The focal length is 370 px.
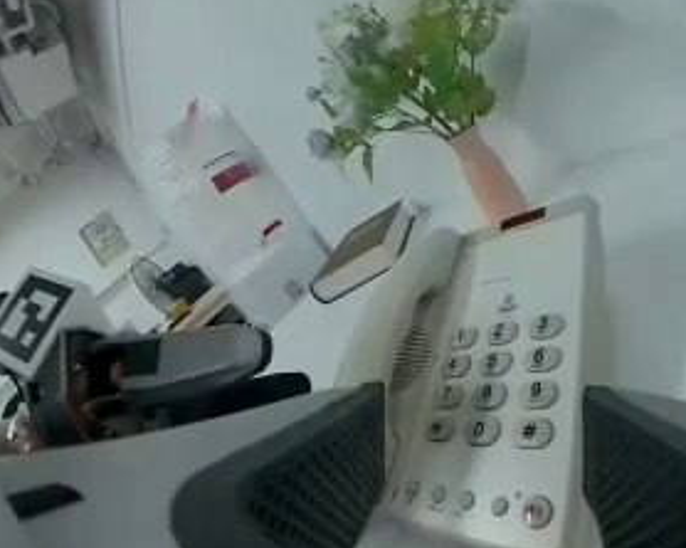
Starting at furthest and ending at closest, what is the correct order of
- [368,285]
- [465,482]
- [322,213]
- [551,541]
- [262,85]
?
[322,213]
[262,85]
[368,285]
[465,482]
[551,541]

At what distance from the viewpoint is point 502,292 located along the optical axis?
8.66 inches

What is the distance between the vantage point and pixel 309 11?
61.8 cm

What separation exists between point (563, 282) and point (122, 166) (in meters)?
5.596

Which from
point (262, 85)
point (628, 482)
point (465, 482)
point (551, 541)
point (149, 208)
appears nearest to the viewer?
point (628, 482)

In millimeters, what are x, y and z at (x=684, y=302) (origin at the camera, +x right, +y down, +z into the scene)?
(202, 26, 165)

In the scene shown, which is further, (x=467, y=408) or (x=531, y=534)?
(x=467, y=408)

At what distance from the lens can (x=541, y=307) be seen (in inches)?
7.39

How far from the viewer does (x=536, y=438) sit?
0.149 m

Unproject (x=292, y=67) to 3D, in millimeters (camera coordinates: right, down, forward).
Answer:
(-133, -446, 775)

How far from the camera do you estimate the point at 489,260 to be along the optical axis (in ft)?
0.812

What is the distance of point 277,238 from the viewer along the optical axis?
1.243 m

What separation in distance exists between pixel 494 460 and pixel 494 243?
0.152 metres

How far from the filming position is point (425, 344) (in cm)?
23.7

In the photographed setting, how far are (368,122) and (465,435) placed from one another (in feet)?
1.108

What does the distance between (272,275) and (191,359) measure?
1.022 meters

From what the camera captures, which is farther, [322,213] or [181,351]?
[322,213]

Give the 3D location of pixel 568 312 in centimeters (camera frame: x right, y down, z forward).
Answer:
(11.5, 2.4, 17.1)

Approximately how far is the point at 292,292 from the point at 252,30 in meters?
0.749

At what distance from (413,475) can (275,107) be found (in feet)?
3.110

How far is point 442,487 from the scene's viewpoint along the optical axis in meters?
0.179

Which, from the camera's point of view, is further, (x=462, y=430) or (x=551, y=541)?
(x=462, y=430)

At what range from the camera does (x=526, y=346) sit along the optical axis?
18.2cm
